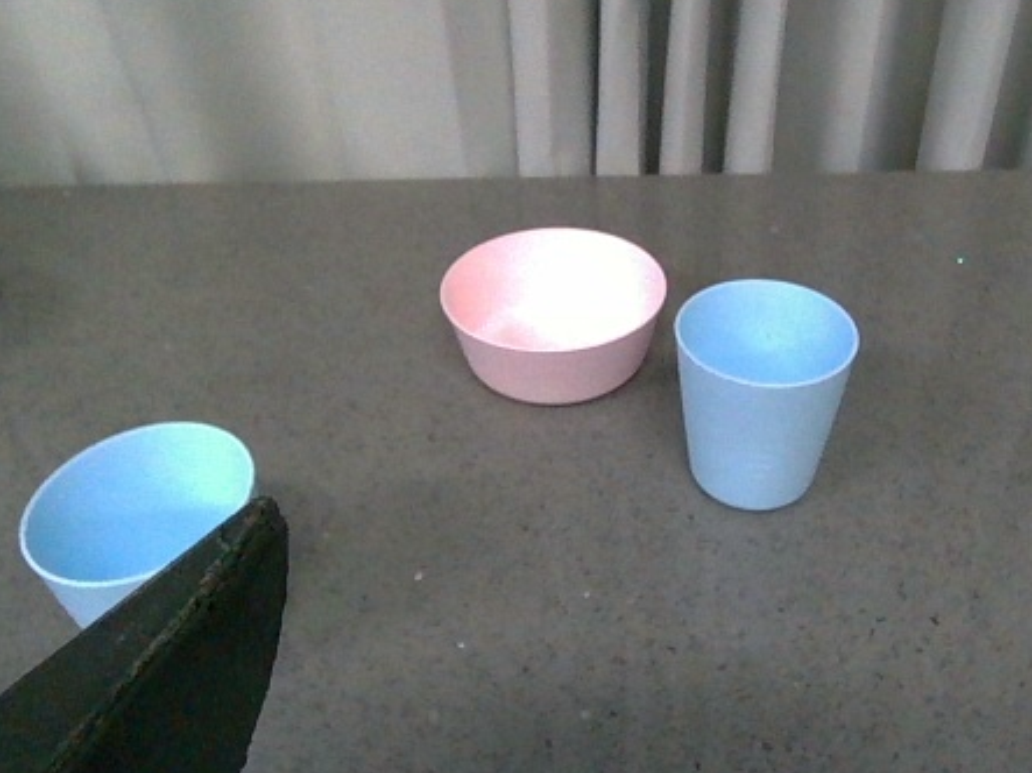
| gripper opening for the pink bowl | 4.5 inches |
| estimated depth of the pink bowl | 21.8 inches |
